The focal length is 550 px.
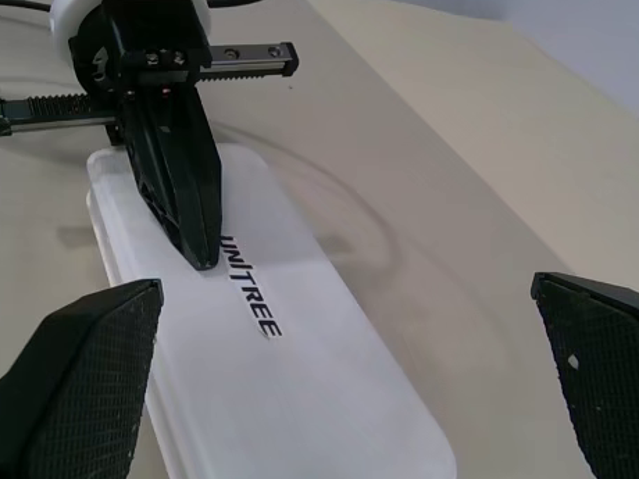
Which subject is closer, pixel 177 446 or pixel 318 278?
pixel 177 446

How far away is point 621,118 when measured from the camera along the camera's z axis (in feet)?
2.145

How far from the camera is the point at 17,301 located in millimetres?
213

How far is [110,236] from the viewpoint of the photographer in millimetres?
217

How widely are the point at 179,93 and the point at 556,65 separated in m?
0.668

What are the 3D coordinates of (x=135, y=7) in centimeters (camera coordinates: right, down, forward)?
(-6.9, -8.7, 20.6)

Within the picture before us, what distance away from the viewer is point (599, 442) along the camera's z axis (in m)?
0.081

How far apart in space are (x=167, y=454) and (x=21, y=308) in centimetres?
9.3

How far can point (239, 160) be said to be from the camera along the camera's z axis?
28.4 centimetres

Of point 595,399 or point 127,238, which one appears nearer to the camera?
point 595,399

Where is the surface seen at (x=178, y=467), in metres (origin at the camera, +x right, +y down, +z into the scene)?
(-0.042, 0.068, 0.159)

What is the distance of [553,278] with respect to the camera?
0.097 metres

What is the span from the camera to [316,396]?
0.185m

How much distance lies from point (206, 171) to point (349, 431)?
11.4 centimetres

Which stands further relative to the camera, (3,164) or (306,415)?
(3,164)

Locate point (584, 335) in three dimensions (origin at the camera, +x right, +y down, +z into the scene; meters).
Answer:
(0.042, 0.015, 0.086)

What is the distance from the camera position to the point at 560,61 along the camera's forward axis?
2.461 feet

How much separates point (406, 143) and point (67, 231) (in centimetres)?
26.1

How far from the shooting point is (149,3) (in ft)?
0.688

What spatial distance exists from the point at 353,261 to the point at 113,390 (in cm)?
21.6

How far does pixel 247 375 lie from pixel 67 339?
11.9cm

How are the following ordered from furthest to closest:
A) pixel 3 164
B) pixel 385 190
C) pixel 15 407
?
pixel 385 190 → pixel 3 164 → pixel 15 407

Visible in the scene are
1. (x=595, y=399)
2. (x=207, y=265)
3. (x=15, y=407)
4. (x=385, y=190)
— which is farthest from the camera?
(x=385, y=190)
